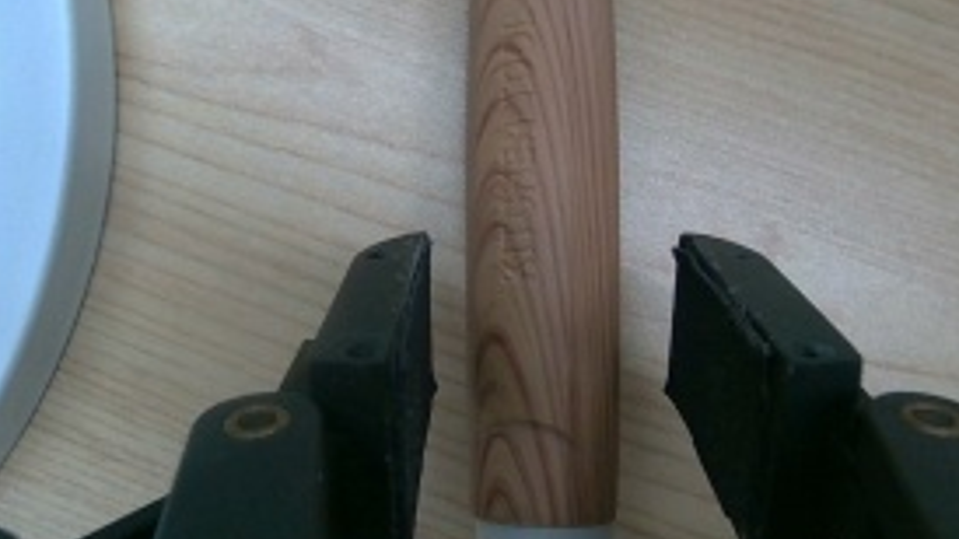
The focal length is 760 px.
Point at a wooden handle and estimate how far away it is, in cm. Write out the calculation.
Position in the image: (544, 113)
Edges: (467, 190), (617, 190)
Span in pixels = 617 − 467 = 150 px
Real span ≈ 2.2 cm
Distance from the camera = focal length × real span ÷ span in pixels = 760 × 2.2 ÷ 150 = 11.1 cm
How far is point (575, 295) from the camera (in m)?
0.105
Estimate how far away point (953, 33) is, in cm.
13.2
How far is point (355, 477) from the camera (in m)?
0.074
